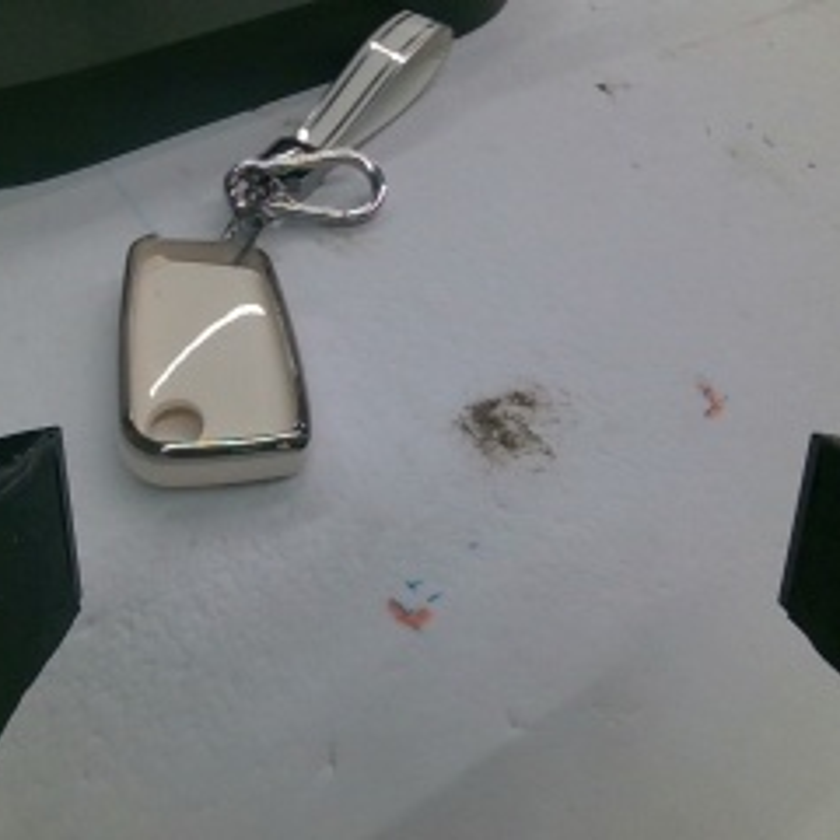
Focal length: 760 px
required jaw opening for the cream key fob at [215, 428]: 40 mm
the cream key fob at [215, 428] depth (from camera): 162 mm
